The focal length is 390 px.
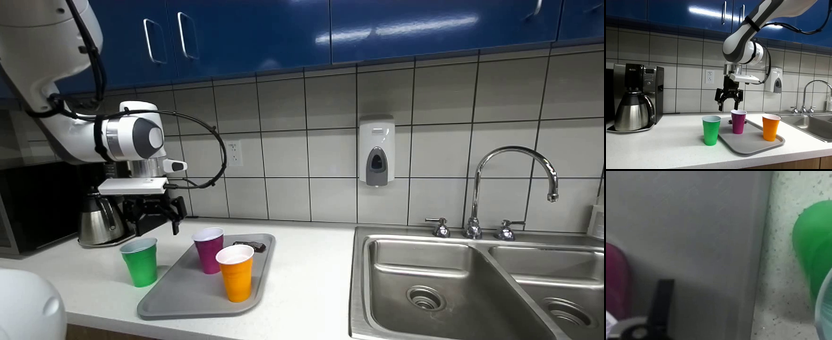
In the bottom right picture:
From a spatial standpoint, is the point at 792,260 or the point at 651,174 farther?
the point at 792,260

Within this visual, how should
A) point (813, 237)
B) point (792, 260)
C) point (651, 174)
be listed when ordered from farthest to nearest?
point (792, 260), point (651, 174), point (813, 237)

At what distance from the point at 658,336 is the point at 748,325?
22.4 cm

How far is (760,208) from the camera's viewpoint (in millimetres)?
287

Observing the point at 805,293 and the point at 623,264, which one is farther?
the point at 805,293

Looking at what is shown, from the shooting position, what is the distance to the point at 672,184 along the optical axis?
29.1cm

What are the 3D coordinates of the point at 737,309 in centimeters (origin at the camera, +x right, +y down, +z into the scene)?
(1.5, 4.5, 32.7)

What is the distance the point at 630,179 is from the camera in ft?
0.942

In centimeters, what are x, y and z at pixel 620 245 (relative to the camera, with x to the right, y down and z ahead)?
(-7.8, -0.8, 30.6)

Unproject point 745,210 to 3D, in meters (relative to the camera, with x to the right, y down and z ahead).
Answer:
(0.020, -0.035, 0.303)

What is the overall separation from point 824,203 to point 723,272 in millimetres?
97

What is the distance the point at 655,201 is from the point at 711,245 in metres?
0.056

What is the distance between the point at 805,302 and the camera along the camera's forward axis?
1.127 feet

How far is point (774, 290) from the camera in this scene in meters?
0.337

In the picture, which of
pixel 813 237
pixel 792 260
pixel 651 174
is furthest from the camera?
pixel 792 260

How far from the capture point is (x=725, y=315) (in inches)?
13.33

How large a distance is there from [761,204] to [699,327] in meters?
0.125

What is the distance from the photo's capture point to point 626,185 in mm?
289

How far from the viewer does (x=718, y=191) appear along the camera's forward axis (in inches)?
11.67

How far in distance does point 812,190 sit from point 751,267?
0.077m

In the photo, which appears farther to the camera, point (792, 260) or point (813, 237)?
point (792, 260)

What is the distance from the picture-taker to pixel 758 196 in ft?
0.928

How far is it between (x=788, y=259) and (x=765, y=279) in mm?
25
